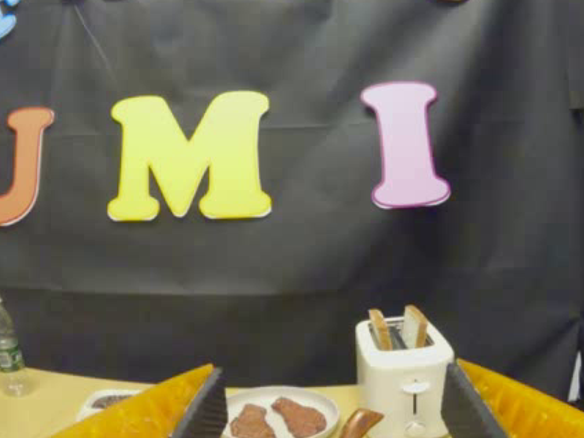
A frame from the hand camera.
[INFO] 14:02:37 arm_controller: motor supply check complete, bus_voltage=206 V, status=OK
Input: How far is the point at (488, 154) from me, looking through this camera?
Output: It's roughly 882 mm from the lens.
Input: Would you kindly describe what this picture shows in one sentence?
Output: A gripper with orange-yellow fingers faces a table holding a white toaster with bread in it, a plate of brown meat-like pieces and a clear bottle, in front of a black backdrop with colourful letters.
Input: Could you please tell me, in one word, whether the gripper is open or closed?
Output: Open
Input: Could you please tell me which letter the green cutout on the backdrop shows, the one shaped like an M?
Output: The M is yellow, not green.
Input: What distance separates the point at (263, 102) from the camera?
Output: Roughly 909 mm.
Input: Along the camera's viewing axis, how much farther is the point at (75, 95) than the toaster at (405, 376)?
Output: Around 360 mm, I think.
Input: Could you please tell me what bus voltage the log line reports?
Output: The log line reports a bus voltage of 206 V.
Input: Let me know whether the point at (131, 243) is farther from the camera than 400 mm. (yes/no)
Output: Yes
